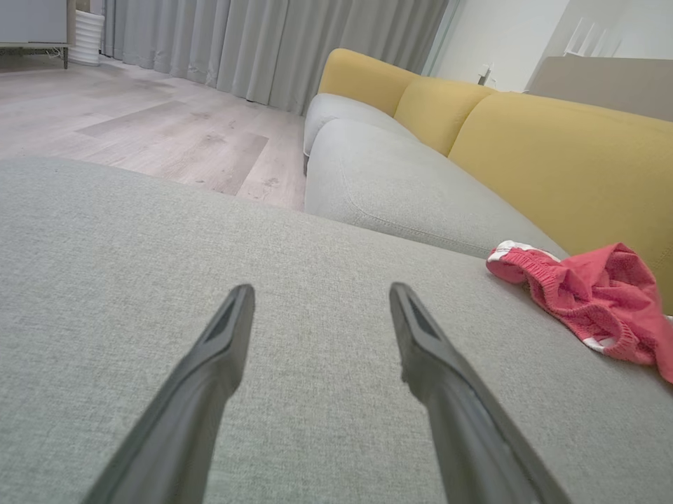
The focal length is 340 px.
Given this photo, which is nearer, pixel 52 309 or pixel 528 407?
pixel 52 309

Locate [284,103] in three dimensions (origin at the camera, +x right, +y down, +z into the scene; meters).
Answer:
(-0.512, -1.470, 3.427)

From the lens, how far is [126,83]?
236.5 centimetres

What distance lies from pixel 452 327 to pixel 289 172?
1.597m

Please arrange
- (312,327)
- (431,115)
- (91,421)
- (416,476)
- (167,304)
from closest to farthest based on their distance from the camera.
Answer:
(91,421), (416,476), (167,304), (312,327), (431,115)

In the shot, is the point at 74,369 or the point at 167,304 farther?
the point at 167,304

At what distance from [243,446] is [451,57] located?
3.213m

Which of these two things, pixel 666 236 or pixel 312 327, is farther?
pixel 666 236

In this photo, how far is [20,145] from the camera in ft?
3.629

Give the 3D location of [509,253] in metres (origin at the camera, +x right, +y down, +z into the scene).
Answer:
(0.191, 0.001, 0.386)

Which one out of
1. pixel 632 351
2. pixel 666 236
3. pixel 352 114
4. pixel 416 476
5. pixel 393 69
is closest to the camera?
pixel 416 476

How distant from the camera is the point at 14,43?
5.636ft

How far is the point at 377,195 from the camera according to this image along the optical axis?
670 mm

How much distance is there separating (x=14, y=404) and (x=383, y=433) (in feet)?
0.565

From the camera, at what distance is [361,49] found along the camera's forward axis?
325.5cm

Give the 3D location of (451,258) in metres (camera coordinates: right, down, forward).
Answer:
(0.142, 0.009, 0.431)

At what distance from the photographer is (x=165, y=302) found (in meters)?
0.208

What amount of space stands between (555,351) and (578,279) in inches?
4.15

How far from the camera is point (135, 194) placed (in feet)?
1.085

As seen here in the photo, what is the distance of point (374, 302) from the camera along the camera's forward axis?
273 millimetres

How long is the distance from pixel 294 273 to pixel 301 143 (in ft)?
7.464

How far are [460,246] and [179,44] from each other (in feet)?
11.620

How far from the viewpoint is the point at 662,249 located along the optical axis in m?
0.659
